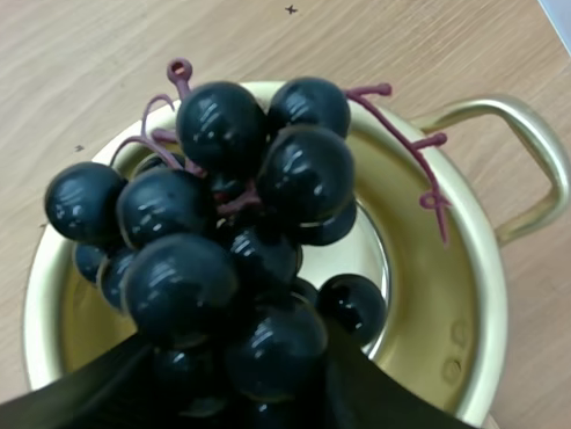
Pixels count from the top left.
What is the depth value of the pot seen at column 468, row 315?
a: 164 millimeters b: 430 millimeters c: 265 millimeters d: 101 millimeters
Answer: a
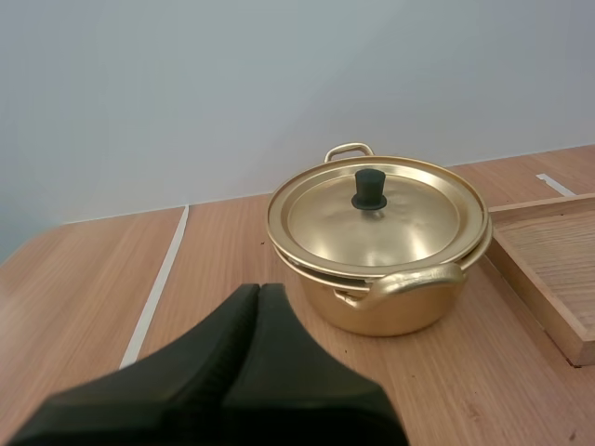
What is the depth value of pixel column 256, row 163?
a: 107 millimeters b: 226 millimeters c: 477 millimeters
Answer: c
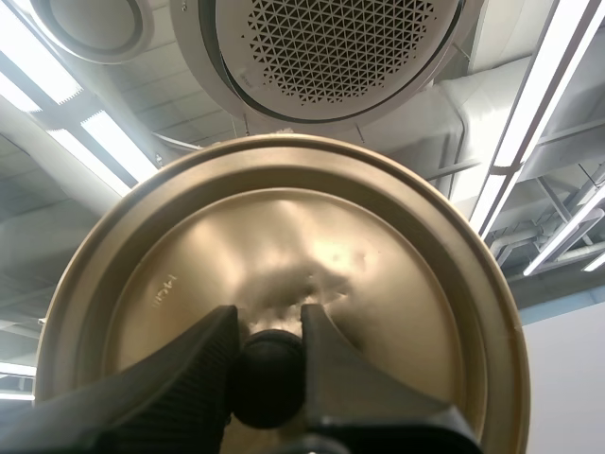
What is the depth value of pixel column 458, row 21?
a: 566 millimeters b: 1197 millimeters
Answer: b
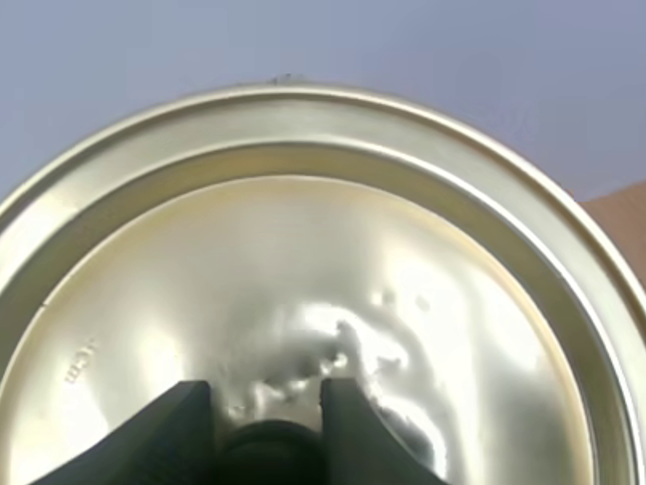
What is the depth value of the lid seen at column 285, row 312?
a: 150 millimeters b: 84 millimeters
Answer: a
